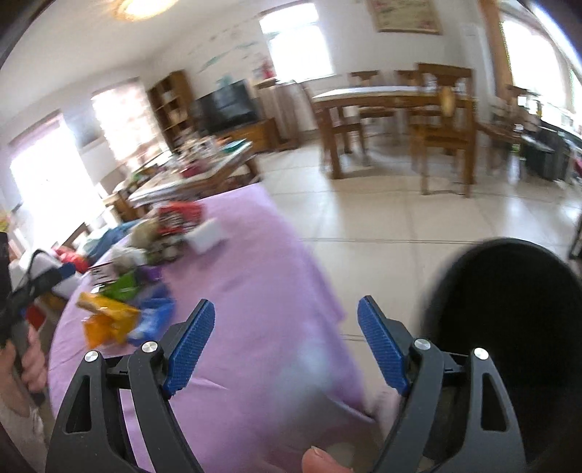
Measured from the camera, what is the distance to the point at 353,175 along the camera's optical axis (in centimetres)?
219.8

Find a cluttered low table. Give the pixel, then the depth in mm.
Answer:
(196, 170), 1584 mm

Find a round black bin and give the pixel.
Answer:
(509,327)

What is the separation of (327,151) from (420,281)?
1.584m

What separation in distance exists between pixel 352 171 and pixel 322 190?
484 mm

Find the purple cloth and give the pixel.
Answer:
(255, 277)

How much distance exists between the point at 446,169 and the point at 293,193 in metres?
1.720

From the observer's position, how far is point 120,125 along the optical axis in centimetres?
289.7

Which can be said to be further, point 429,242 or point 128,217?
point 128,217

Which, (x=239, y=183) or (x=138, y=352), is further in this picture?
(x=239, y=183)

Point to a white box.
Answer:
[207,234]

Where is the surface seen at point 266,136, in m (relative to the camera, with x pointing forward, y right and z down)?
(3.364, -0.306, -1.775)

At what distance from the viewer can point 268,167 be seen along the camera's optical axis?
309.5 cm

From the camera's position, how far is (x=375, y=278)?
1199 mm

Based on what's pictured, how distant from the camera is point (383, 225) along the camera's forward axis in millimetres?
1510

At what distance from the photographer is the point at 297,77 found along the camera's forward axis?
9.591 feet

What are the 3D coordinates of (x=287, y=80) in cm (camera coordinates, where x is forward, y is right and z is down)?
(275.0, 3.0, -249.7)

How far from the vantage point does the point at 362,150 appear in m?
2.538

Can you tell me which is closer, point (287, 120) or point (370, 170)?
point (370, 170)

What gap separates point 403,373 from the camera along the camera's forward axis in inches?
2.73

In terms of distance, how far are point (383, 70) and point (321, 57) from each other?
99.5 centimetres
